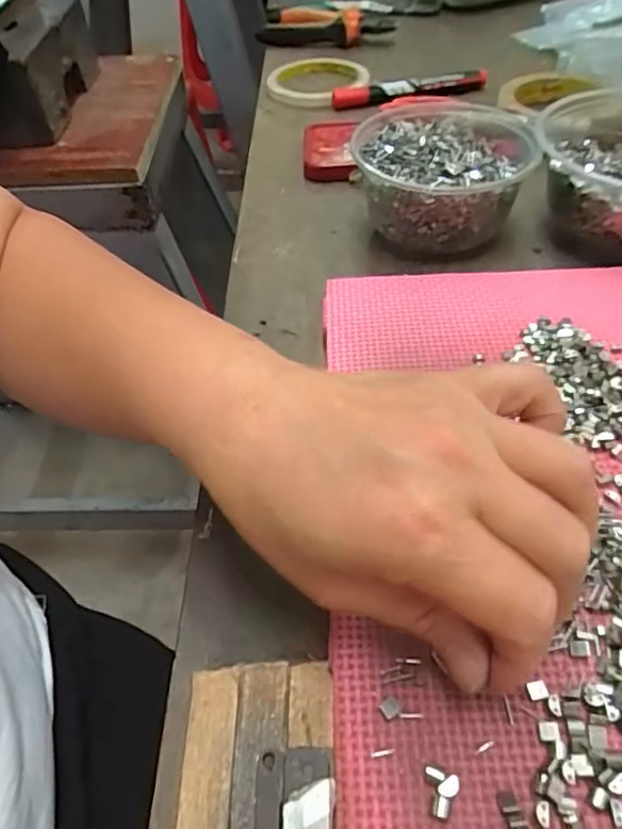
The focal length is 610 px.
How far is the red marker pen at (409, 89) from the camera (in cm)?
55.9
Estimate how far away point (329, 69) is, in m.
0.58
